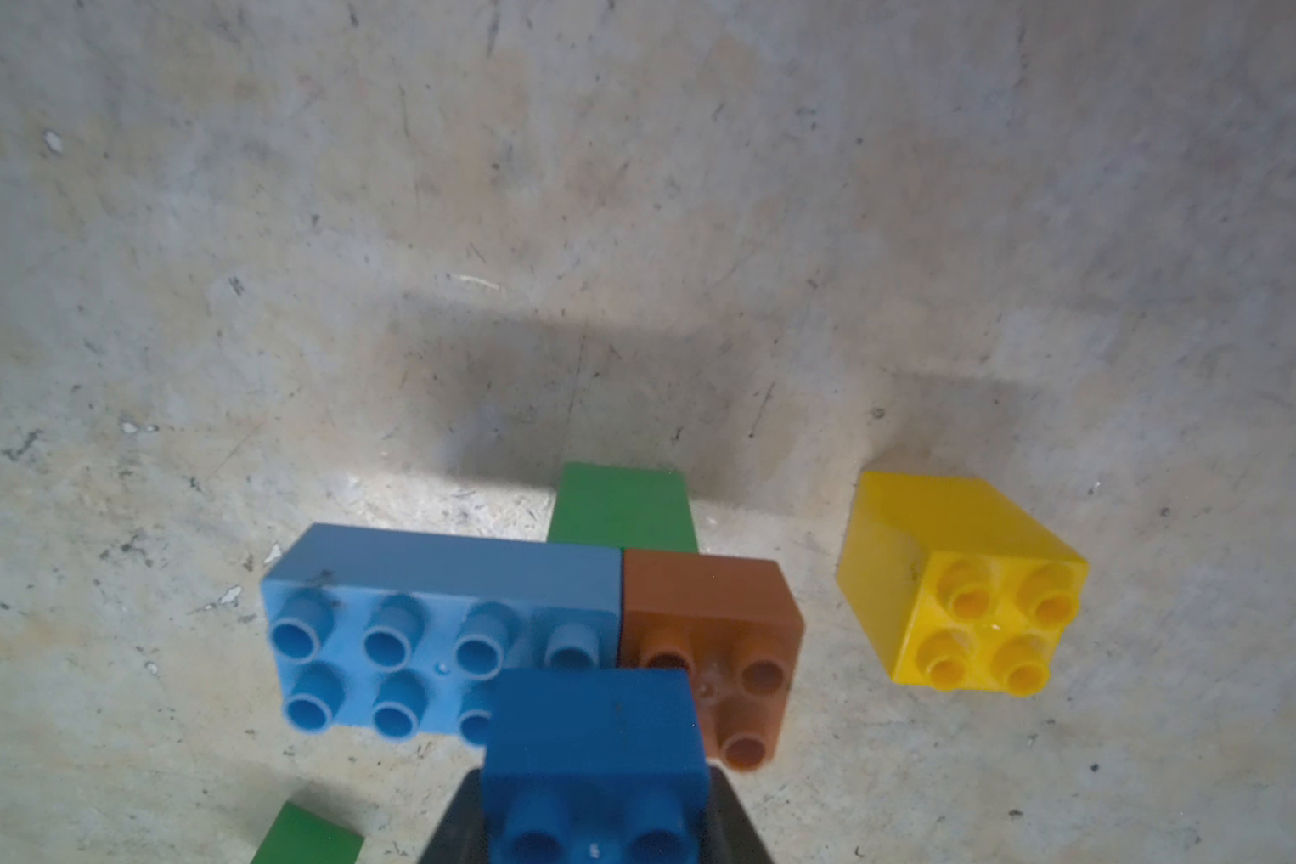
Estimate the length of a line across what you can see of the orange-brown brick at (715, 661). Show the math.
True span ≈ 3.1 cm
Edges: (619, 653), (795, 669)
Span in pixels = √((795 - 619)² + (669 - 653)²) = 177 px
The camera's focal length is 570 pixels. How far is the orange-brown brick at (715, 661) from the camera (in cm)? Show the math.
Depth = focal length · true span / span in pixels = 570 · 3.1 / 177 = 10.0 cm
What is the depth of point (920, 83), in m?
0.118
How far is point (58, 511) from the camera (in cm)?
16.8
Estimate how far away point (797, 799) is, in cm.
19.4
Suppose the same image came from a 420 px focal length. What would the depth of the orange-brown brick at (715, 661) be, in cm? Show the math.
Depth = focal length · true span / span in pixels = 420 · 3.1 / 177 = 7.4 cm
